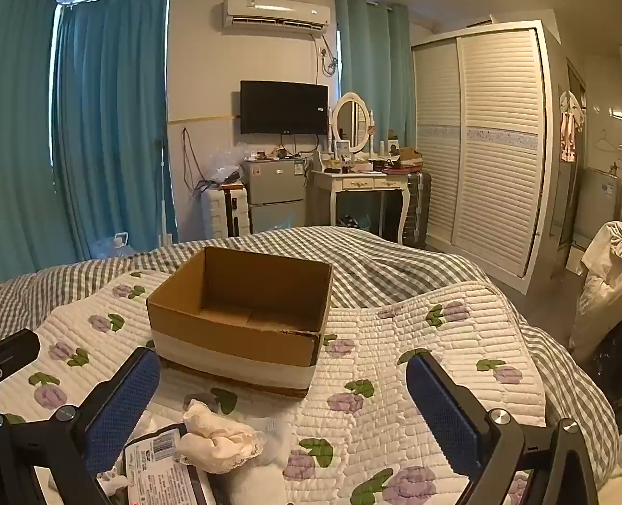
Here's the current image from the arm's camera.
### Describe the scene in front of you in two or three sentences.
I am over a bed in a bedroom, with an open box and some crumpled fabric and a printed package lying on the bedding. Across the room are a small fridge, a dressing table with a mirror and a wall-mounted screen. Curtains hang on the left and a large wardrobe stands on the right.

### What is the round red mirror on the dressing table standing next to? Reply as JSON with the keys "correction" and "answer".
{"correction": "The mirror is oval with a white frame, not round and red.", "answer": "It stands beside small items on the tabletop."}

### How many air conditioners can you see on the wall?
Just one

### Checking: how far is the louvred wardrobe seen at (x=486, y=145) from my camera right now?
Approx. 1958 millimetres.

### How far back from the lens is pixel (x=229, y=374)?
Approx. 334 millimetres.

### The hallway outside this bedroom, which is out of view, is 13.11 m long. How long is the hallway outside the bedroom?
The hallway outside the bedroom is 13.11 m long.

### Please tell me whether the black-edged wipes pack seen at (x=165, y=490) or the small fridge seen at (x=275, y=193) is farther from the camera.
The small fridge.

